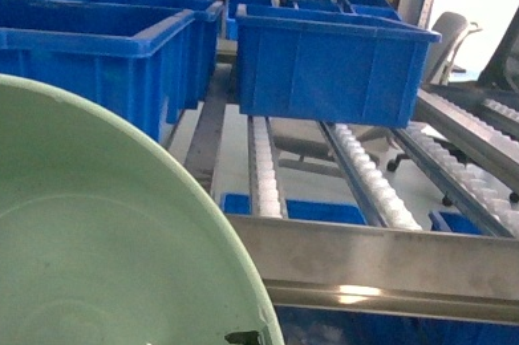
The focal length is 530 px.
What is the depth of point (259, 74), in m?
0.946
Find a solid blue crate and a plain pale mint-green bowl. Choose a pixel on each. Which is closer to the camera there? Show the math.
Solid blue crate: at (288, 48), depth ≈ 92.3 cm
Plain pale mint-green bowl: at (20, 289), depth ≈ 13.3 cm
Depths: 13.3 < 92.3
Closer: plain pale mint-green bowl
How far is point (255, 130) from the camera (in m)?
0.917
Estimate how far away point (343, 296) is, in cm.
55.3
